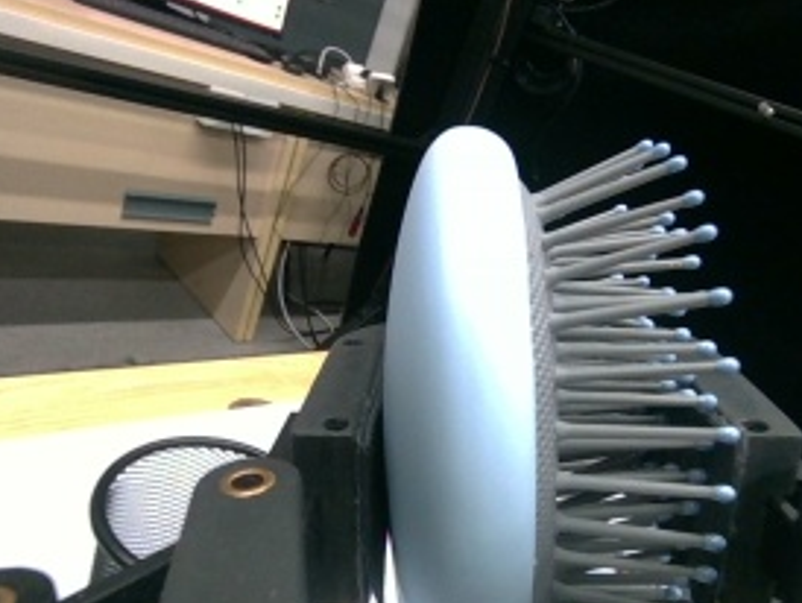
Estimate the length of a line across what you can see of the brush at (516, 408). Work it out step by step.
Real span ~ 4.5 cm
Endpoints: (384, 408), (715, 408)
Apparent span = 715 - 384 = 331 px
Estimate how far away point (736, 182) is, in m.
1.166
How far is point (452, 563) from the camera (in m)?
0.073
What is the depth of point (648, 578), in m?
0.081
